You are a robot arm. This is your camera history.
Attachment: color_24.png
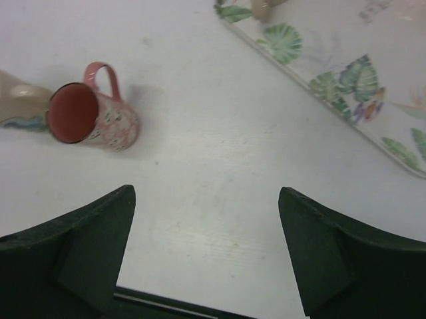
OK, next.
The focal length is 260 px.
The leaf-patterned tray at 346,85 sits 34 centimetres from the gripper's fingertips.
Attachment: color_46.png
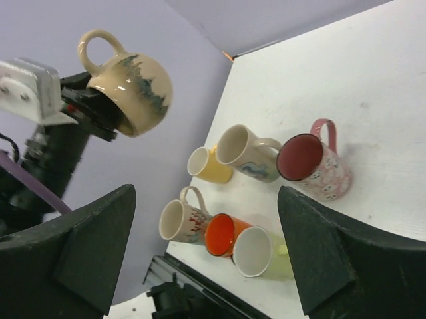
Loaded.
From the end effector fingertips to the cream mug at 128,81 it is 21 centimetres.
